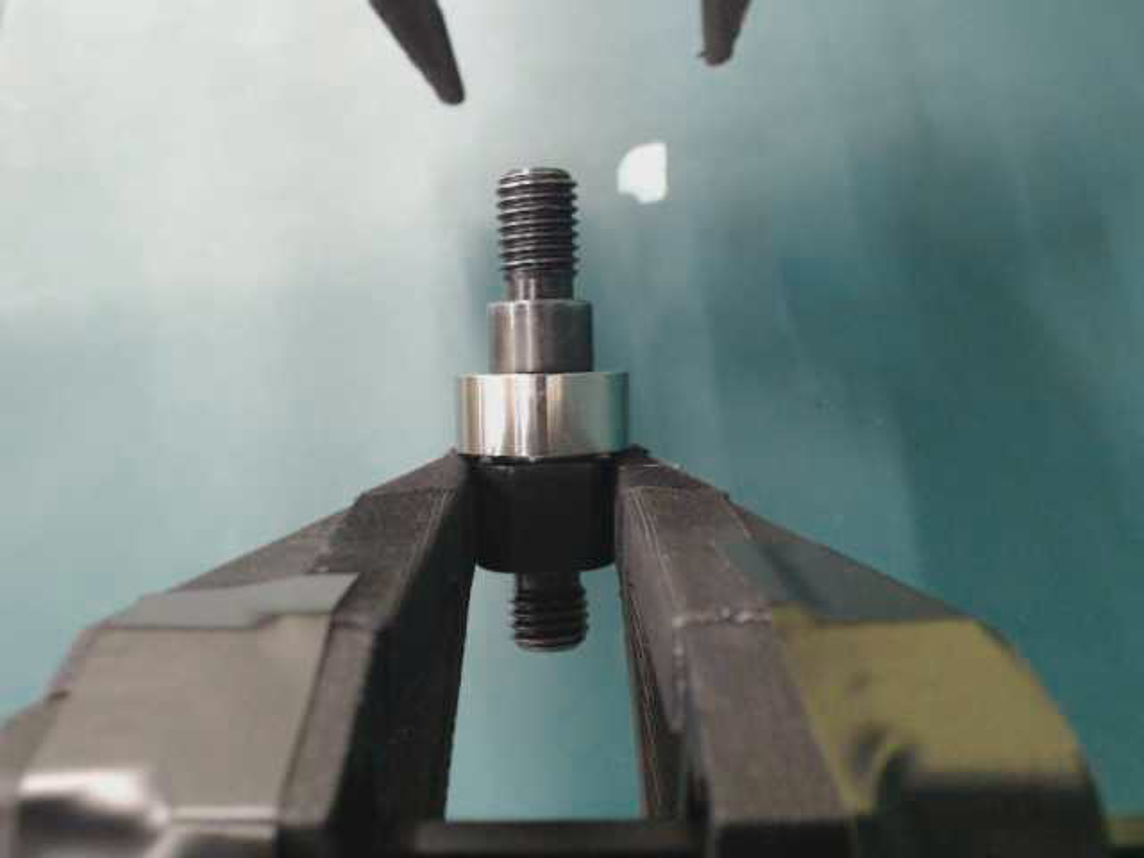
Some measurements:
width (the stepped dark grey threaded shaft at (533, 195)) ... 0.4 inches
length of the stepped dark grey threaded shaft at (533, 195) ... 0.7 inches
